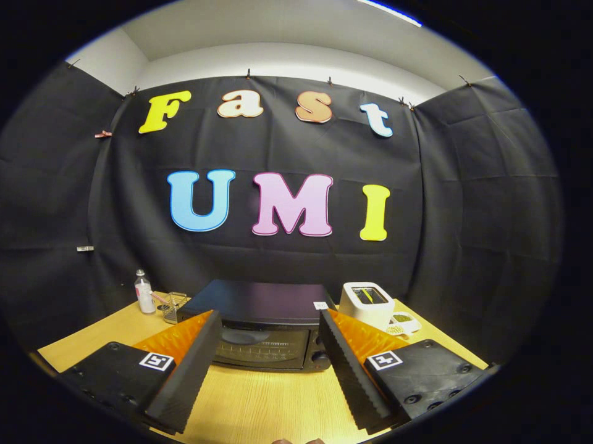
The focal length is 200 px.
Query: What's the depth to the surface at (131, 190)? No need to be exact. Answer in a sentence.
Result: Measured from the camera, the surface at (131, 190) is 71 centimeters away.
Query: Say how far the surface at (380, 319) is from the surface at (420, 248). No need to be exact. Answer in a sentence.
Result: A straight line from the surface at (380, 319) to the surface at (420, 248) would be 75 centimeters long.
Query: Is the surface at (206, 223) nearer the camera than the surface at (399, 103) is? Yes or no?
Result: Yes
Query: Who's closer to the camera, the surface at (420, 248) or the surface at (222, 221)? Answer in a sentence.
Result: When the surface at (420, 248) and the surface at (222, 221) are compared by distance to the camera, the closer is the surface at (222, 221).
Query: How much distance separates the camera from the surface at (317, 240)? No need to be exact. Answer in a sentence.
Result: In camera coordinates, the surface at (317, 240) has a depth of 89 centimeters.
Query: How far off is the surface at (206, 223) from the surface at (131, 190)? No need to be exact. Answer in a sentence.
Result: The surface at (131, 190) and the surface at (206, 223) are 44 centimeters apart.
